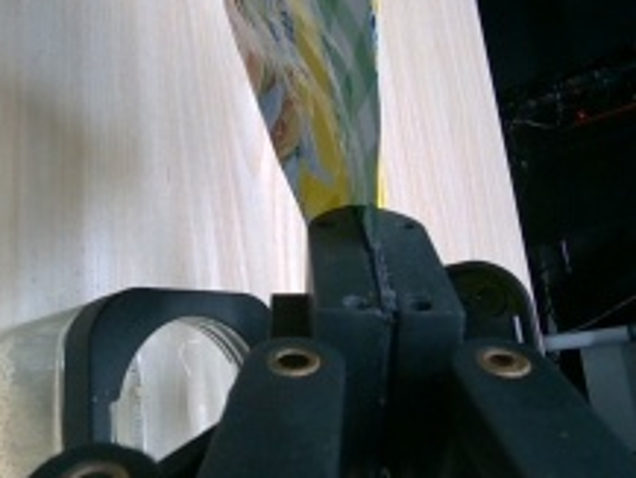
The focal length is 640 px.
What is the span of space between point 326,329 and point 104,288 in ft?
0.68

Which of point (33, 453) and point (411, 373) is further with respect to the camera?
point (33, 453)

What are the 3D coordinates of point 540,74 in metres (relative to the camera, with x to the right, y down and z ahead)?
(0.571, -0.423, 1.633)

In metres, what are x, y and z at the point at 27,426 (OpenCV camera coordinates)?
(-0.088, 0.057, 0.192)

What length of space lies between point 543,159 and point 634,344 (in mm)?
650

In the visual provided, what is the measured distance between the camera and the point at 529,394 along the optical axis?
0.07 m

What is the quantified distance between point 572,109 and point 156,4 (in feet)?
6.41

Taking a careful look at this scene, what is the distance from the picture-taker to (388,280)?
0.09 meters

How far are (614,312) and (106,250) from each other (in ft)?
6.46

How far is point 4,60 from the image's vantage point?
25.3cm

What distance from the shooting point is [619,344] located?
1.66 meters

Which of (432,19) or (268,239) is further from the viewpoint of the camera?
(432,19)

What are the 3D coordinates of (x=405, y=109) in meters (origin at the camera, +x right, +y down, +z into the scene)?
(0.069, -0.102, 0.501)

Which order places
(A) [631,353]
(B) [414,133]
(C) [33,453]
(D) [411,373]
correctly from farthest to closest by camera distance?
1. (A) [631,353]
2. (B) [414,133]
3. (C) [33,453]
4. (D) [411,373]

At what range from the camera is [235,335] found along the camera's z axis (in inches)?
8.19

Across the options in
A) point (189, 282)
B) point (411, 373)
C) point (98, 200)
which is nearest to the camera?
point (411, 373)

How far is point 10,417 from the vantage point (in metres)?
0.20

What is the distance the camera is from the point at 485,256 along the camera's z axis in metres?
0.55

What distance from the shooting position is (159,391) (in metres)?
0.28

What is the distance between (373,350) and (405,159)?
41.3 centimetres

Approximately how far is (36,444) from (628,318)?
6.707 ft

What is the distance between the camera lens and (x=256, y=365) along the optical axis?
71 millimetres

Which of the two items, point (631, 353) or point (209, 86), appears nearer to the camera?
point (209, 86)
